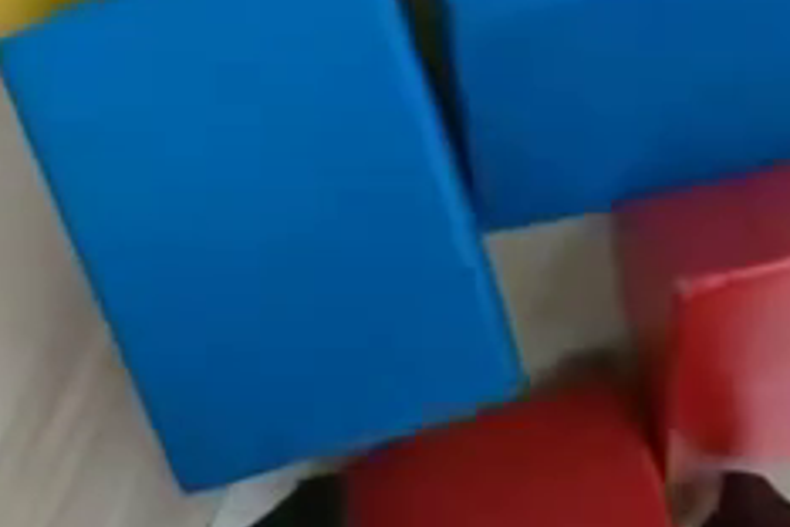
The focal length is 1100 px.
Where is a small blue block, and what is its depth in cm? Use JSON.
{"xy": [224, 99], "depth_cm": 7.7}
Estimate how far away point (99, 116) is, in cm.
7.8
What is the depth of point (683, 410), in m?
0.092
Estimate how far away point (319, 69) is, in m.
0.076
